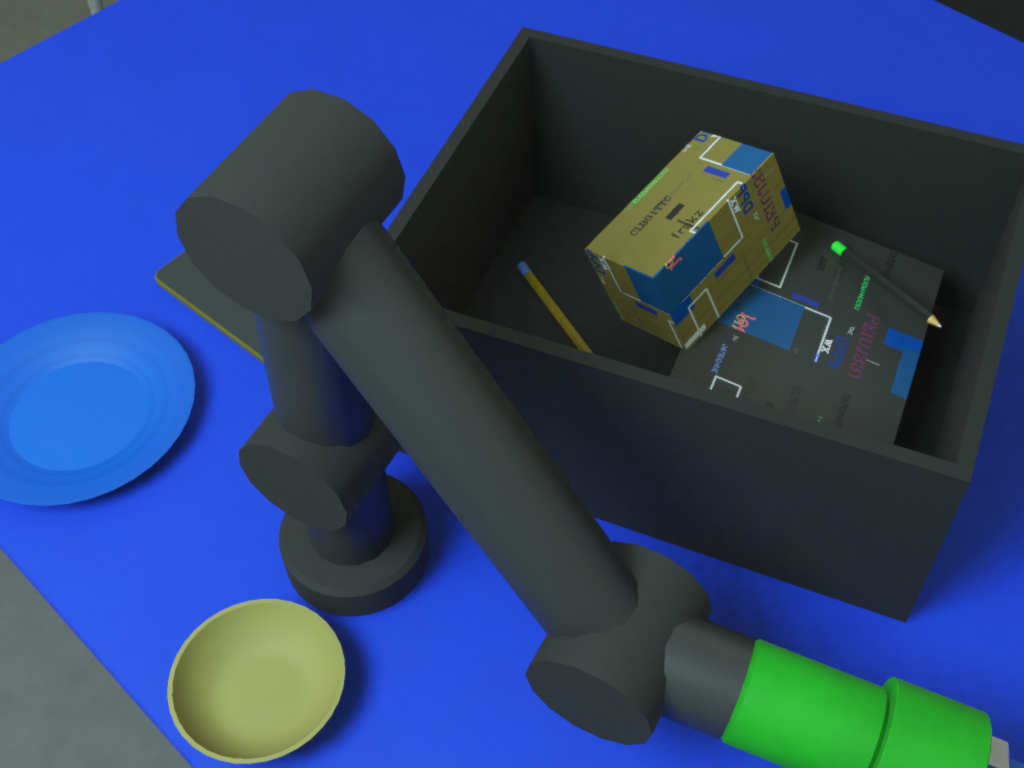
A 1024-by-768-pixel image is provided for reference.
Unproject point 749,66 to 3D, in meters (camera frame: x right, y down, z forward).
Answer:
(0.229, -0.306, 1.222)

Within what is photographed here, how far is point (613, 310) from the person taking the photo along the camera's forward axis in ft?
3.38

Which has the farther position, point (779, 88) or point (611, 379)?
point (779, 88)

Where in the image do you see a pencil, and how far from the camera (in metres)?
[553,307], 1.024 metres

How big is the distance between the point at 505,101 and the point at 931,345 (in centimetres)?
38.4

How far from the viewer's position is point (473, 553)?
35.29 inches

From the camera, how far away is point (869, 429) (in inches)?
34.15

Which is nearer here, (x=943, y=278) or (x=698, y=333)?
(x=698, y=333)

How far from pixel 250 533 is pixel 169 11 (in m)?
0.65

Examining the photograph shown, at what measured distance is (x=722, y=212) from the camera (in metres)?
0.85

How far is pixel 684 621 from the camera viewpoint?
2.325 feet

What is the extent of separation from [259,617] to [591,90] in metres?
0.48

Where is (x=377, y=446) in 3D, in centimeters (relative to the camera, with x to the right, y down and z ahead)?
(-8.1, 3.8, 76.6)

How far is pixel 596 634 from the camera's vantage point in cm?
68.8

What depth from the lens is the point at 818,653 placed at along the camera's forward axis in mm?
842

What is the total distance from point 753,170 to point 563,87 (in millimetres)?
213

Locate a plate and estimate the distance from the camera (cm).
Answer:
[88,405], 98.3 cm

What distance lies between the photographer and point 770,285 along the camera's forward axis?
0.93 meters

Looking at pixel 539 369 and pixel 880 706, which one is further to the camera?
pixel 539 369
